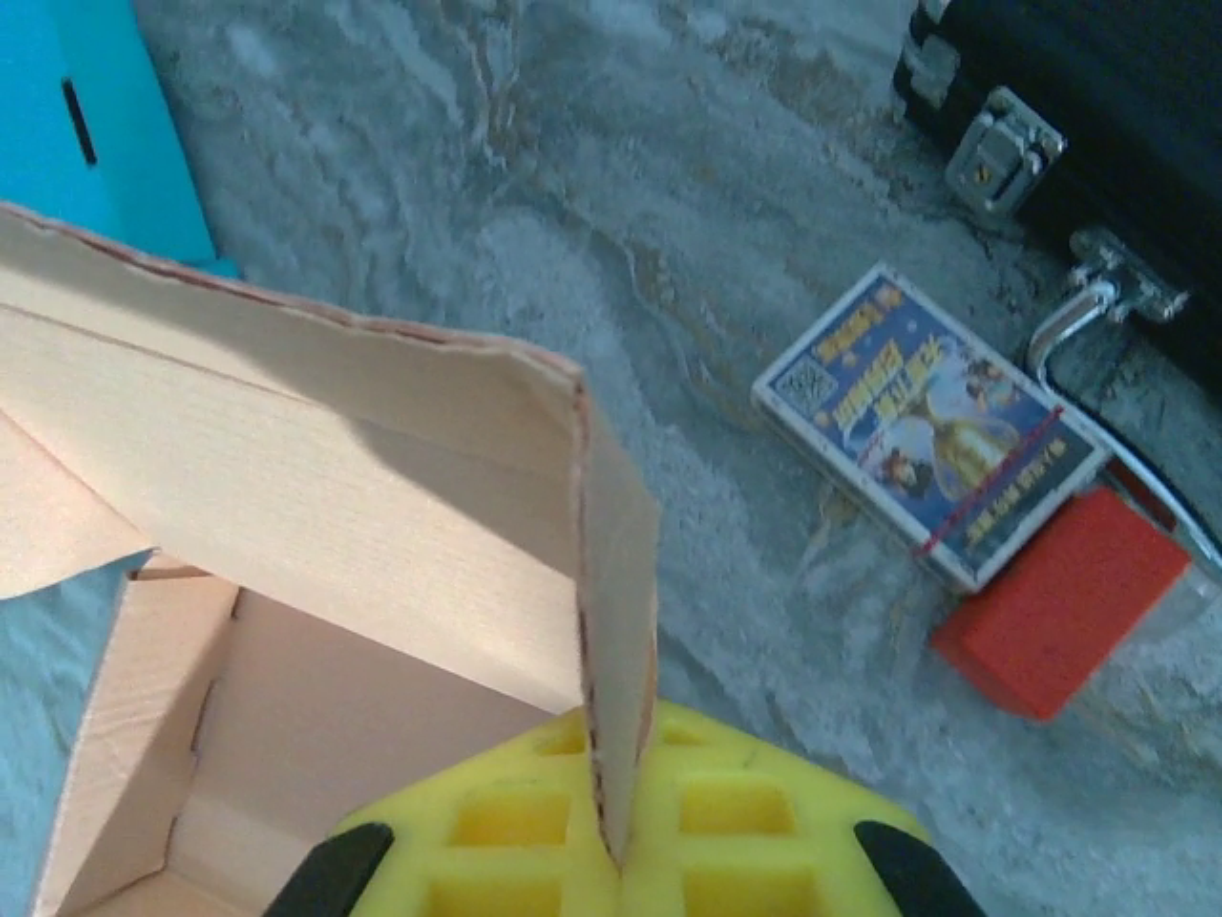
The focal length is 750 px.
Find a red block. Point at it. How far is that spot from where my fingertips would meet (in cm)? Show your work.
Where the fingertips would meet: at (622, 741), depth: about 9.3 cm
Red block: at (1028, 639), depth: about 19.5 cm
Ahead = object depth - fingertip depth = 19.5 - 9.3 = 10.2 cm
Right of the fingertips: about 10.8 cm
Down from the fingertips: about 1.2 cm
Distance = sqrt(ahead^2 + right^2 + down^2) = sqrt(10.2^2 + 10.8^2 + 1.2^2) = 14.9 cm
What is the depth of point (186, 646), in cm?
22.0
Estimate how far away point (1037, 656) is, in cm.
19.4
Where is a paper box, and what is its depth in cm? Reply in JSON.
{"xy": [281, 677], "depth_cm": 23.1}
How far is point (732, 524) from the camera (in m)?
0.24
